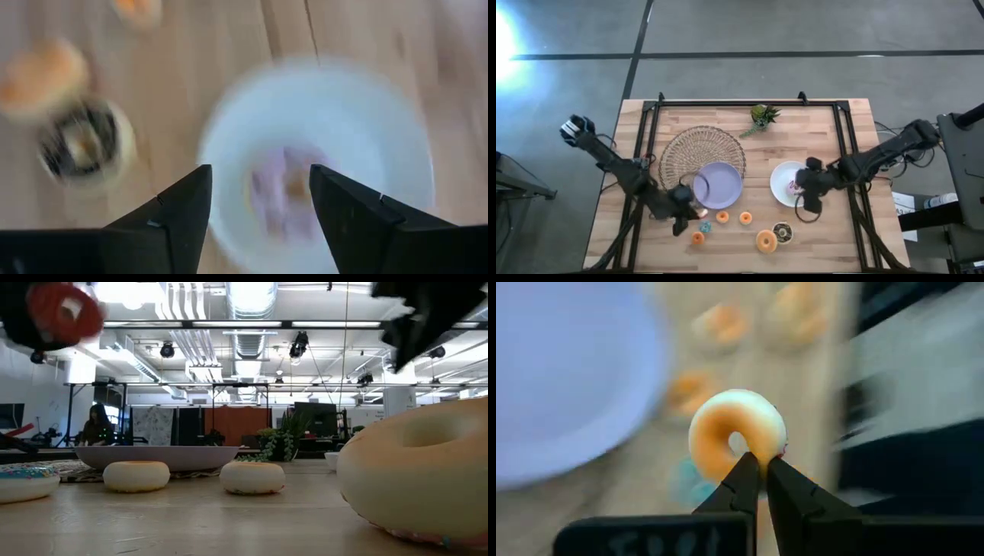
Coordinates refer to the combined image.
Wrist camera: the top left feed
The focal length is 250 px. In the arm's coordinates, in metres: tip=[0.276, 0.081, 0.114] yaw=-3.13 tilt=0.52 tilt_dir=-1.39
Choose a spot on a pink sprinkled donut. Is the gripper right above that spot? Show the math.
Pink sprinkled donut: pixel (285, 190)
Going straight down, the gripper lands at: (267, 175)
Gap right in the picture ~ 0.016 m
Gap up in the picture ~ -0.013 m
Picture right, in the arm's axes = (cos(yaw), sin(yaw)) = (cos(-3.13), sin(-3.13)) = (-1.000, -0.012)
Picture up, in the arm's axes = (-sin(yaw), cos(yaw)) = (0.012, -1.000)
Move = gap right * picture right + gap up * picture up = 0.016 * (-1.000, -0.012) + (-0.013) * (0.012, -1.000) = (-0.016, 0.013) m
Target = tip + move = (0.276, 0.081) + (-0.016, 0.013) = (0.260, 0.094) m
Length of the move = sqrt((-0.016)**2 + 0.013**2) = 0.021 m
Lined up (within 0.02 m)? 0.021 >= 0.02, so no
